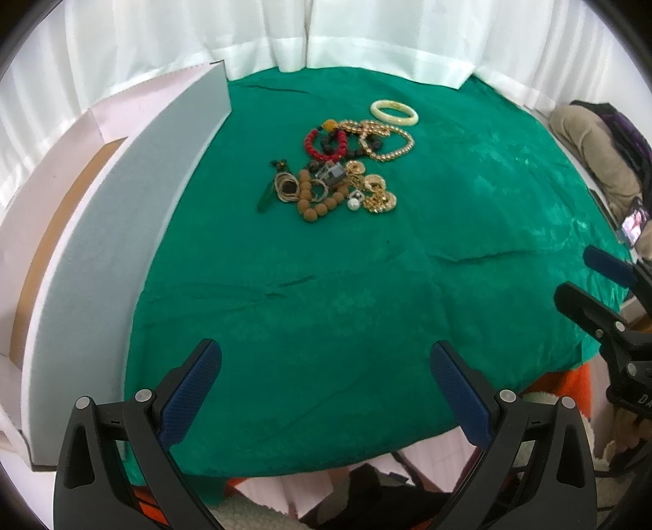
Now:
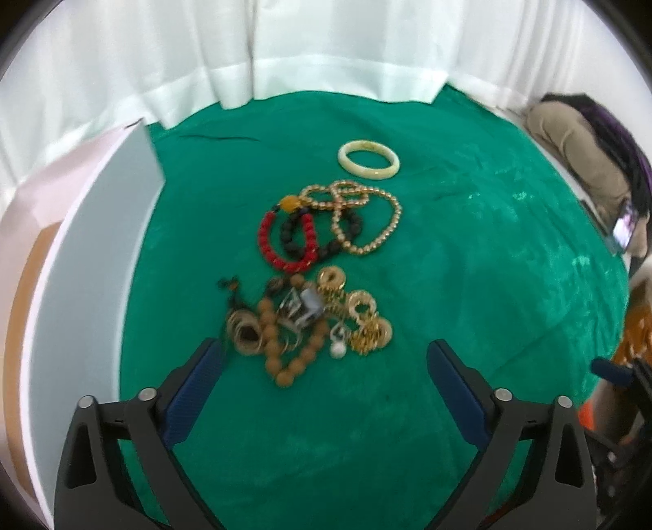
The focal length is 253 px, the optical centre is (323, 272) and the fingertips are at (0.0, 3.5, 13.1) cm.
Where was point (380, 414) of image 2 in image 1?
[381, 251]
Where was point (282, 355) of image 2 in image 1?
[311, 202]
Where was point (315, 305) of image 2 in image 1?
[340, 172]
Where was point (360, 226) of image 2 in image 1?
[380, 145]
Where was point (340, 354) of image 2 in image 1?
[354, 205]
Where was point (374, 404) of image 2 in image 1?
[377, 244]
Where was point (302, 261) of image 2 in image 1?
[334, 154]
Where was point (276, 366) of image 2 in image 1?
[305, 204]
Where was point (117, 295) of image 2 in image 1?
[185, 166]
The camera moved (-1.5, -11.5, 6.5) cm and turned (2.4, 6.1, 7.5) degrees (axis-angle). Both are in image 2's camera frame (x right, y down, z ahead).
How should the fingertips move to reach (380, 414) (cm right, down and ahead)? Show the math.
Match in image 1: (381, 251)
Lens distortion: too large to triangulate
Depth by eye ≈ 15.8 cm
Right of the camera ≈ 4.1 cm
Down from the camera ≈ 10.2 cm
From the fingertips = (right, down, depth) − fingertips = (4.1, 10.2, 15.8) − (0.0, 3.5, 13.1) = (4.1, 6.7, 2.7) cm
If I closed now, would that point be between the fingertips? no
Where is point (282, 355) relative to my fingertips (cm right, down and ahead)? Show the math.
Match in image 1: (311, 202)
Lens distortion: small
Corrected for the turn = (311, 202) rotated by (-2.4, -6.1, -7.5) degrees = (276, 216)
Disparity in y = 216 − 355 = -139 px
Pixels from centre = 216 − 272 = -56 px
Depth = (focal length × move down − pixels from centre × move ahead) ÷ disparity = (253 × (-11.5) − (-56) × 6.5) ÷ (-139) = (-2909.5 − (-364)) ÷ (-139) = -2545.5 ÷ (-139) = 18.3 cm
Right of the camera ≈ -3.1 cm
Down from the camera ≈ 6.3 cm
From the fingertips = (right, down, depth) − fingertips = (-3.1, 6.3, 18.3) − (0.0, 3.5, 13.1) = (-3.1, 2.8, 5.2) cm
If I closed now, would that point be between the fingertips? no
